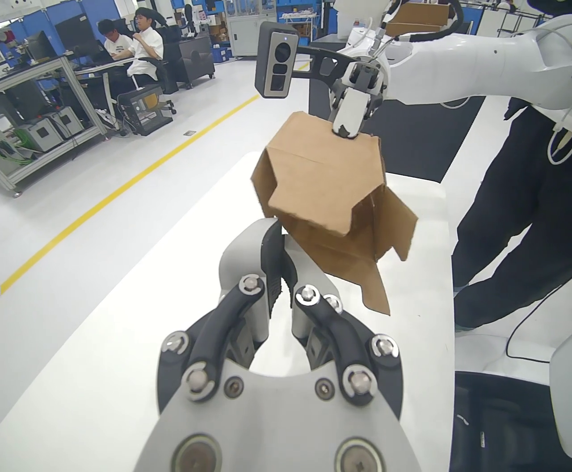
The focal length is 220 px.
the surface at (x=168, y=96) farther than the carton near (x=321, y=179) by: 3.29 metres
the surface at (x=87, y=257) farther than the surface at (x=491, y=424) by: 0.80 metres
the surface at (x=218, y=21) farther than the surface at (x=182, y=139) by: 2.03 metres
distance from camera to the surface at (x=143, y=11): 2.16 metres
